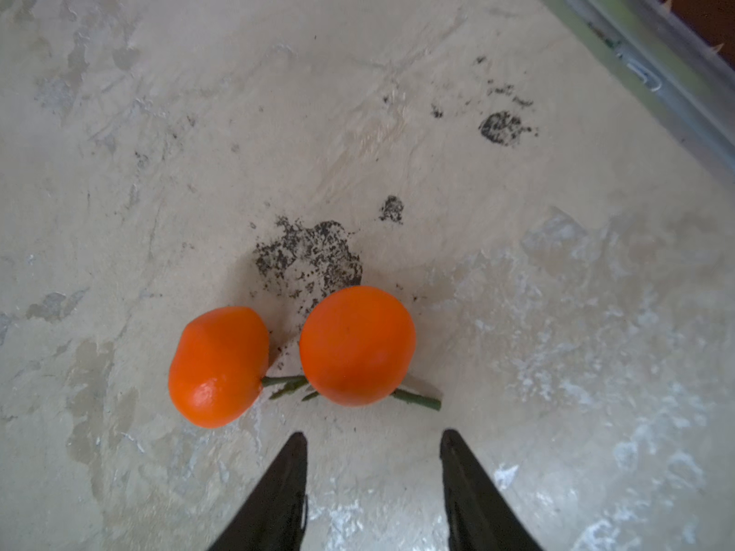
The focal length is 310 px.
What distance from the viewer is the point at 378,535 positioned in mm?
130

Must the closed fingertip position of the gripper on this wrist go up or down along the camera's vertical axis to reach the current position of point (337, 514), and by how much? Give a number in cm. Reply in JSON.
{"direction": "down", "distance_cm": 4.6}

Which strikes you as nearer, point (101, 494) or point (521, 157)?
point (521, 157)

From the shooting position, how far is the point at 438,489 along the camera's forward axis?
12.7 centimetres

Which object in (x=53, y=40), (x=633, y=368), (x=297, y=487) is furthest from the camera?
(x=53, y=40)

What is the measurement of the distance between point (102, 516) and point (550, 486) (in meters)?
0.208

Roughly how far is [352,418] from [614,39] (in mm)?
214

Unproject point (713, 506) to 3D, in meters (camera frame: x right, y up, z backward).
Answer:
(0.125, -0.078, -0.110)

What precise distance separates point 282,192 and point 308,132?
0.031 m

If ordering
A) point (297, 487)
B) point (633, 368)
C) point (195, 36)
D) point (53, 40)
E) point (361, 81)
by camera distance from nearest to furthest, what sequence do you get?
point (297, 487) < point (633, 368) < point (361, 81) < point (195, 36) < point (53, 40)

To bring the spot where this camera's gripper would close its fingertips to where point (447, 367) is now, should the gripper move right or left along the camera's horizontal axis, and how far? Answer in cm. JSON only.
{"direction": "right", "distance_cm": 3.2}

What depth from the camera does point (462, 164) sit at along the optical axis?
0.459ft

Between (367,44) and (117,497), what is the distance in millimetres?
245

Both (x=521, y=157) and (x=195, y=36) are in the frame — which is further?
(x=195, y=36)

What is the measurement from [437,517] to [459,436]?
61 mm

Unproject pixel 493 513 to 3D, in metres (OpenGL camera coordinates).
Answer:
(0.026, -0.046, -0.065)

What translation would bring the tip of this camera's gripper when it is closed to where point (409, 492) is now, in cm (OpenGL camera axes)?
(1.6, -3.4, -3.4)

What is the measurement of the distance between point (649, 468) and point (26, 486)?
11.51 inches

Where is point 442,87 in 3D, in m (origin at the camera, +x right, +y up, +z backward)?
(0.035, 0.083, -0.146)

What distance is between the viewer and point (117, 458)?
0.512 ft

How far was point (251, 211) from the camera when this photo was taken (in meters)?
0.157

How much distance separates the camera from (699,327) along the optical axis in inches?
4.60

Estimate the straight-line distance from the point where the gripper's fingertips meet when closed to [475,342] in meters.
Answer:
0.062

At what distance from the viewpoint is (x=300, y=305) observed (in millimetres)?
147

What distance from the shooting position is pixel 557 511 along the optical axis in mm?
119

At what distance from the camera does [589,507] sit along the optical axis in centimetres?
11.7

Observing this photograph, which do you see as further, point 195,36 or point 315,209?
point 195,36
